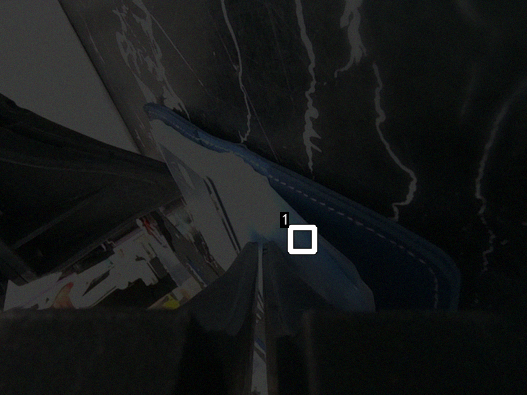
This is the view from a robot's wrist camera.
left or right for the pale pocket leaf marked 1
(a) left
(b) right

b

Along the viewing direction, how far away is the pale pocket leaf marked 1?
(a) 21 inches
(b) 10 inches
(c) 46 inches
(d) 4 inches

d

